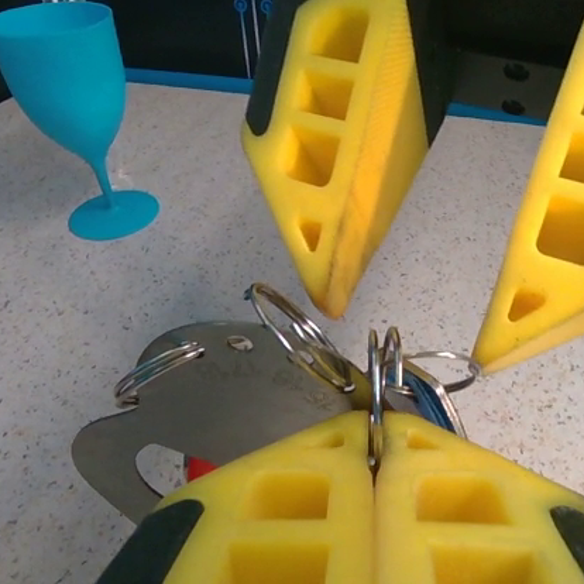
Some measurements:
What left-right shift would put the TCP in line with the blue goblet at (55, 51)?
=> 20.8 centimeters left.
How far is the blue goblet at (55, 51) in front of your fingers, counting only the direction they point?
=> Approximately 29.7 centimeters.
